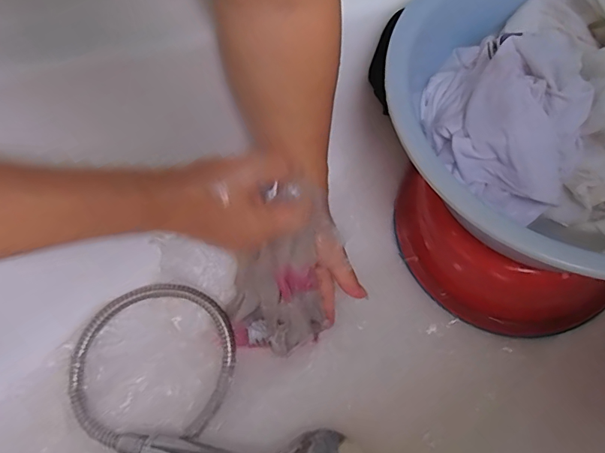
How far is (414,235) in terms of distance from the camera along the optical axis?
53.3 centimetres

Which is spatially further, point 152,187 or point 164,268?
point 164,268

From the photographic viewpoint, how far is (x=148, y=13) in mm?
388

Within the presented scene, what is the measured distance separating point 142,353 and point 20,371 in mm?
133

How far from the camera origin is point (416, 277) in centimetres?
52.6

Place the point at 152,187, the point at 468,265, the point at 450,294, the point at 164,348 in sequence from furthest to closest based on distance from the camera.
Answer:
the point at 164,348 > the point at 450,294 > the point at 468,265 > the point at 152,187

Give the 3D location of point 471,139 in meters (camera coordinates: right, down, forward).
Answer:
(0.142, -0.073, 0.355)

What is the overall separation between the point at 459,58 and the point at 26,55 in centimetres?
38.3

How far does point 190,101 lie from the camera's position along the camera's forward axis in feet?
1.374

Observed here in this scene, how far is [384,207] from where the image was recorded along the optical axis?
555 millimetres

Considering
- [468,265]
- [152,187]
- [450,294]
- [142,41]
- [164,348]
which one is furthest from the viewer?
[164,348]

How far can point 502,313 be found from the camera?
0.467 m

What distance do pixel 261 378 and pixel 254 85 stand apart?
0.322m

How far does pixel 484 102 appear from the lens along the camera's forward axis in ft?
1.167

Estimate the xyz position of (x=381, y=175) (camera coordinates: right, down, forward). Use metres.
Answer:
(0.102, -0.065, 0.558)

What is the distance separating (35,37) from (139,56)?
7.2cm

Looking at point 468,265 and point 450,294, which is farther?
point 450,294

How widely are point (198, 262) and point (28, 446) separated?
0.247 meters

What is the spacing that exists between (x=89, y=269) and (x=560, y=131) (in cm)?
54.7

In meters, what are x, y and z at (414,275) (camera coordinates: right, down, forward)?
(0.136, 0.059, 0.527)

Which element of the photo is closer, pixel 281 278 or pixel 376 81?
pixel 281 278

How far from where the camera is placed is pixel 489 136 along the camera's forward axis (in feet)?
1.128

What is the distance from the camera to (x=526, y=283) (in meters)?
0.418
